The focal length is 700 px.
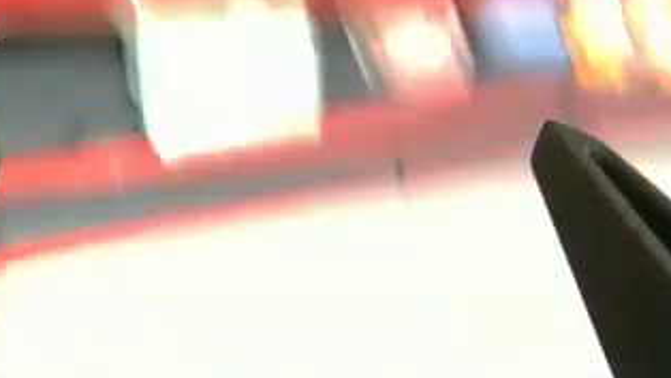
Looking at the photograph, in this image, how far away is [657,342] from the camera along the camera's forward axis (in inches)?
3.81

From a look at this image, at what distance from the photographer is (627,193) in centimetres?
11.6

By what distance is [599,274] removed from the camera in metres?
0.111

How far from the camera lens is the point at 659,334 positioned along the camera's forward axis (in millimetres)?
96

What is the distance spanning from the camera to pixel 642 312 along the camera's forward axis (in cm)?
10.0

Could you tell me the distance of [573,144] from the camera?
0.408 feet

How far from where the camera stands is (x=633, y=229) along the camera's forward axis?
10.2 cm
